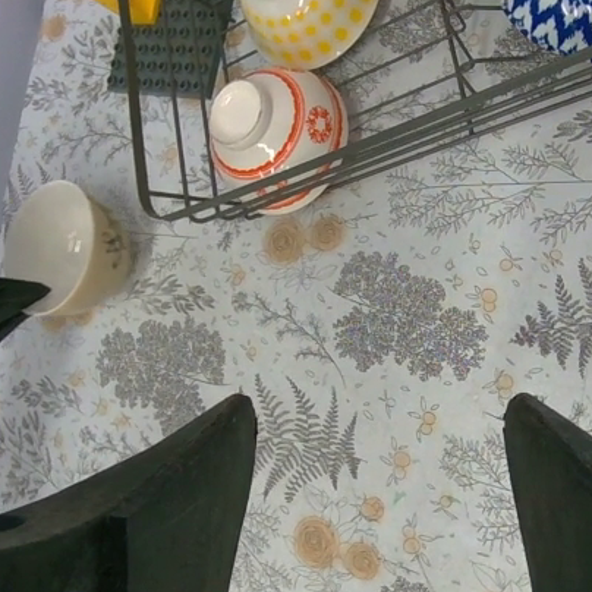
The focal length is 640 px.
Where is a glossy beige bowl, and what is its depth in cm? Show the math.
Position in the image: (68, 246)
Endpoints: (30, 196), (96, 306)
Apparent size = sqrt((96 - 30)**2 + (306 - 196)**2) = 128 px
Actual size ~ 12.2 cm
Distance = focal length * actual size / apparent size = 640 * 12.2 / 128 = 61.0 cm
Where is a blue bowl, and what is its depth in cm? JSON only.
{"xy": [569, 6], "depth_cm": 32.9}
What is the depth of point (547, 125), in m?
0.430
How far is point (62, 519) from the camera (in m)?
0.075
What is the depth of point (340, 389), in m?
0.485
